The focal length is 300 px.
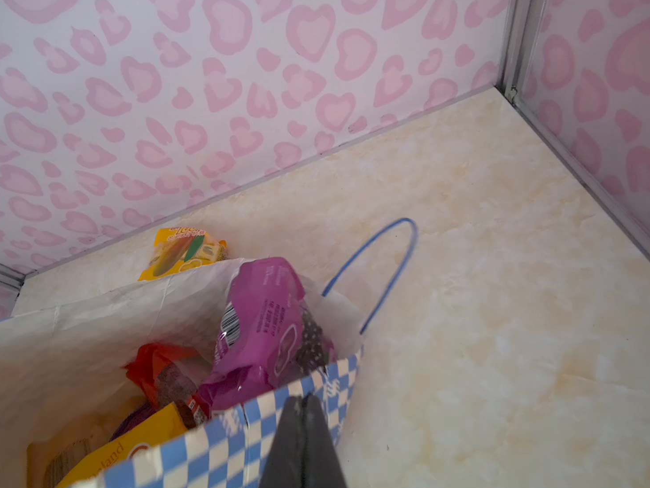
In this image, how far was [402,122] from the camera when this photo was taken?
1.887 feet

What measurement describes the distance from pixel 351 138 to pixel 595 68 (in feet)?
1.138

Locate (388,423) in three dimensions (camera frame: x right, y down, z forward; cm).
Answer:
(7.0, 18.7, 33.8)

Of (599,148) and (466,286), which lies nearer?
(466,286)

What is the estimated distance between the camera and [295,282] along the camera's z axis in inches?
11.11

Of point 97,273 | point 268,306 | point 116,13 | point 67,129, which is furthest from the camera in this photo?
point 97,273

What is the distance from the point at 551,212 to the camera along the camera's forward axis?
0.403 metres

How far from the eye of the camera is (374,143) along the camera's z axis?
554 mm

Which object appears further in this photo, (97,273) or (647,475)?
(97,273)

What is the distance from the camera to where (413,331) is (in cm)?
37.8

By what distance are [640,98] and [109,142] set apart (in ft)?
2.491

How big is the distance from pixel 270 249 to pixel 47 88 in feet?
1.370

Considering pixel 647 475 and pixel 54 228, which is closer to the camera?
pixel 647 475

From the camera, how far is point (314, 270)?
0.460m

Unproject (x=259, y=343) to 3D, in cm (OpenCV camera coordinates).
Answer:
(-5.0, 6.9, 21.8)

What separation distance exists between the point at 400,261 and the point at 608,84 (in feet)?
1.064

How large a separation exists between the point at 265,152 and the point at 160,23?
0.247 m

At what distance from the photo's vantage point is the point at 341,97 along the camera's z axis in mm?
527

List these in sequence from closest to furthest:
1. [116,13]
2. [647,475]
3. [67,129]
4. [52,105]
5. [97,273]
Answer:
[647,475] < [116,13] < [52,105] < [67,129] < [97,273]

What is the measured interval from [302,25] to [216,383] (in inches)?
17.87

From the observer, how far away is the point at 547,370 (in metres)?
0.326

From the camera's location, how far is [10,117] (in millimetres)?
442

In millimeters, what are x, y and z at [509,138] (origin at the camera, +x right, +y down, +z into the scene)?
(276, -148, 474)
